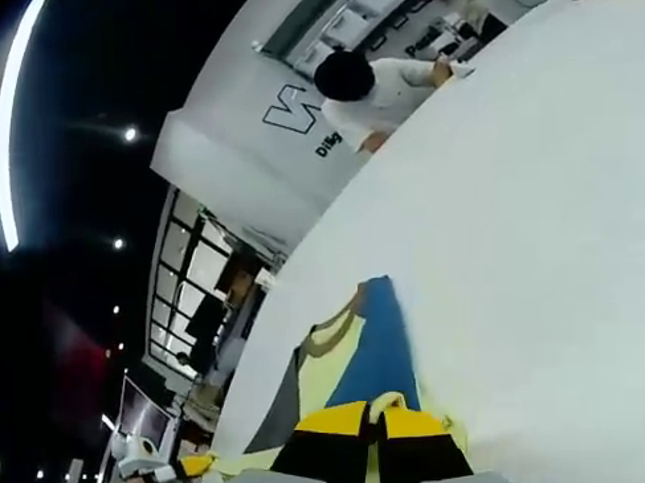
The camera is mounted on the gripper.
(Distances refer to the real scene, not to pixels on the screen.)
Q: distance from the spot at pixel <159, 413> to the spot at pixel <387, 307>?
A: My estimate is 91.7 centimeters.
Q: distance from the spot at pixel <164, 138> to the spot at pixel <556, 258>?
A: My estimate is 321.1 centimeters.
Q: distance from the spot at pixel <212, 331> to the spot at pixel <529, 367>?
A: My estimate is 313.8 centimeters.
Q: How far is the spot at pixel <159, 413> from me, looking through this camera?
A: The depth is 70.5 centimeters.
Q: Which has the lower depth value, the spot at pixel <213, 121> or the spot at pixel <556, 258>?
A: It looks like the spot at pixel <556, 258> is nearer.
Q: Looking at this photo, what's the depth of the spot at pixel <164, 138>?
A: It's 250.6 centimeters away.
Q: the spot at pixel <212, 331> or the spot at pixel <387, 307> nearer to camera
A: The spot at pixel <387, 307> is nearer.
